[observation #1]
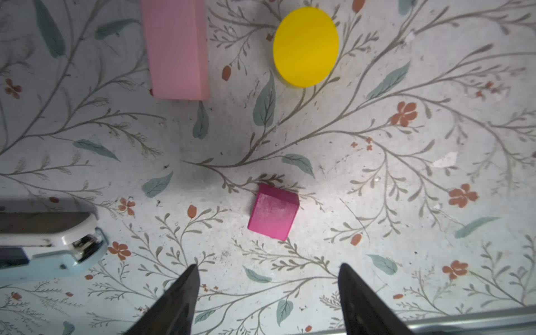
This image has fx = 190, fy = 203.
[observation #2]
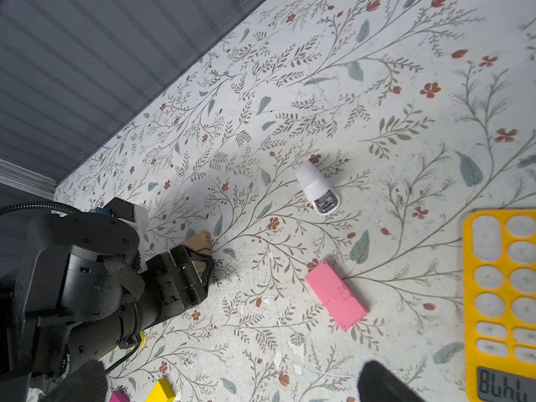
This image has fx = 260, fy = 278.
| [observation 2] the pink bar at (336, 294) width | 3 cm |
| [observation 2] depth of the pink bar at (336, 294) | 26 cm |
